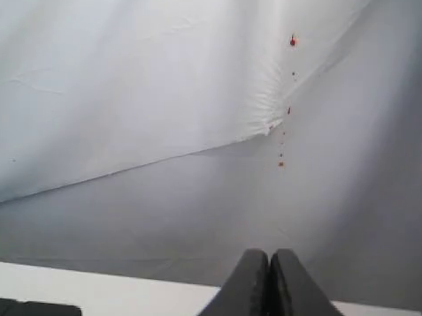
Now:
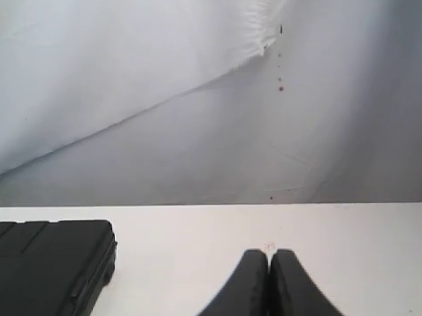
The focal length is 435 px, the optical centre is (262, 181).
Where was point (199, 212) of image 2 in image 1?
[178, 295]
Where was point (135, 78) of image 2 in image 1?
[136, 134]
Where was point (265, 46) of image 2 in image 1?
[271, 126]
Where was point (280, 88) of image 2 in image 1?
[280, 164]
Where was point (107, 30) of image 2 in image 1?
[115, 85]
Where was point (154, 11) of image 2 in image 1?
[165, 74]
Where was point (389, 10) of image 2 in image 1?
[398, 104]
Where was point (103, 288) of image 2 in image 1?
out of view
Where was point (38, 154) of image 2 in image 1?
[23, 195]
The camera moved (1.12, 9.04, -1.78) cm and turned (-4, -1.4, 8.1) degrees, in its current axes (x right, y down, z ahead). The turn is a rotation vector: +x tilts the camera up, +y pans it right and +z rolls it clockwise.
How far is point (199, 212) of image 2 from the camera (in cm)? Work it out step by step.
In image 1: (178, 295)
Lens distortion: small
Without the rotation = (178, 295) rotated by (4, 1.4, -8.1) degrees = (205, 272)
Shift in y = 272 - 212 = 60 px
Pixels from centre = 272 - 181 = 91 px
Depth = (focal length × move down - pixels from centre × move ahead) / shift = (435 × 9.04 - 91 × (-1.78)) / 60 = (3932.4 - (-161.98)) / 60 = 4094.38 / 60 = 68.2 cm
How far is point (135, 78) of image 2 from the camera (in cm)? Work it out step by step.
In image 1: (136, 134)
Lens distortion: small
Without the rotation = (136, 134) rotated by (4, 1.4, -8.1) degrees = (139, 121)
Shift in y = 121 - 78 = 43 px
Pixels from centre = 121 - 181 = -60 px
Depth = (focal length × move down - pixels from centre × move ahead) / shift = (435 × 9.04 - (-60) × (-1.78)) / 43 = (3932.4 - 106.8) / 43 = 3825.6 / 43 = 89.0 cm
